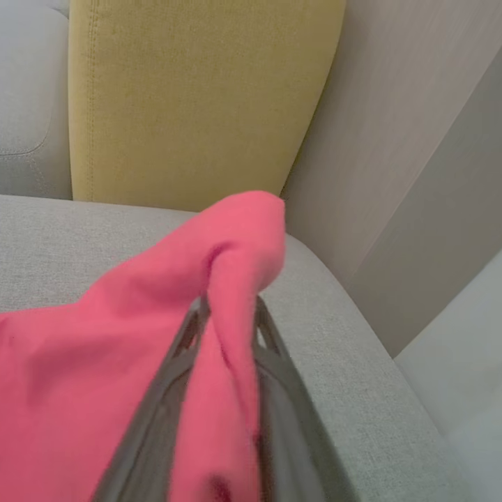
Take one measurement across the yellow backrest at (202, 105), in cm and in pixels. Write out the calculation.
Physical size ≈ 31.3 cm
Endpoints: (68, 105), (316, 105)
Apparent size = 316 − 68 = 248 px
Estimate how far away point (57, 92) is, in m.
0.638
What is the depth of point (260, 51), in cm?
37.9
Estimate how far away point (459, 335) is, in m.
0.575
